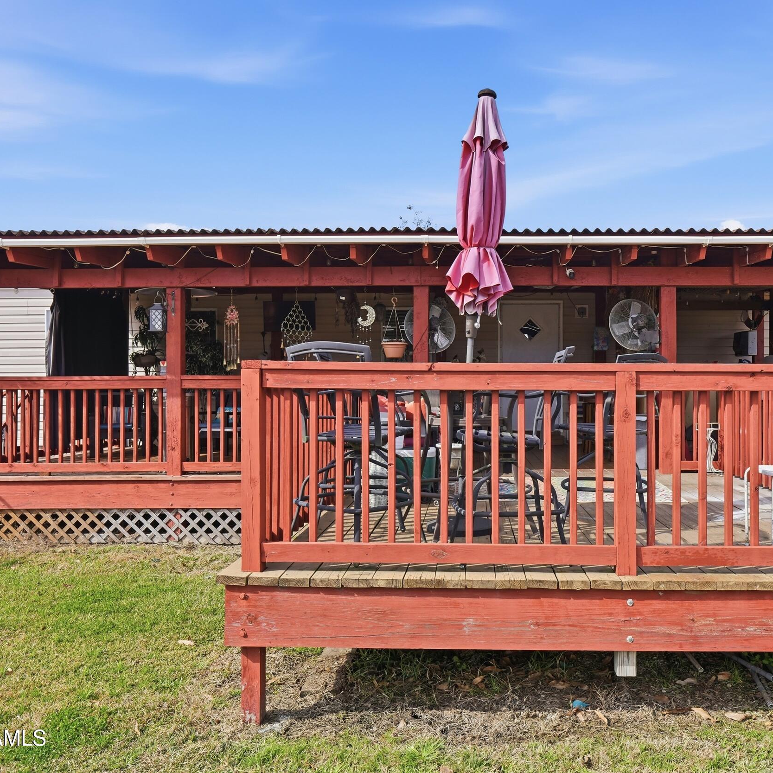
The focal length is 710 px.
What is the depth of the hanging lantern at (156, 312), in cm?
666.0
